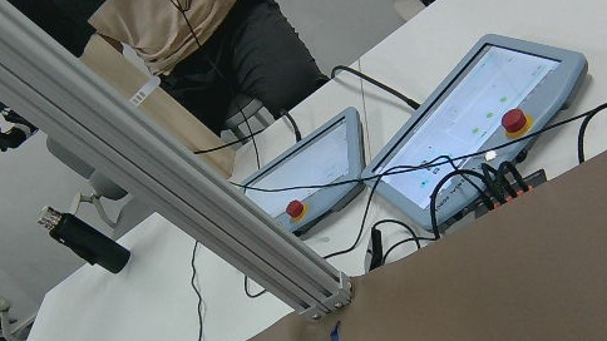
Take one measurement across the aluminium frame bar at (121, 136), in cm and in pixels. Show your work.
Real size: about 6.3 cm
Edge pixels: (97, 167), (141, 112)
Size in pixels = sqrt((141 - 97)^2 + (167 - 112)^2) = 70 px
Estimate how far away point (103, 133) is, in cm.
48.7
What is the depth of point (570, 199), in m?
0.532
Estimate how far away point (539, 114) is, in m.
0.721
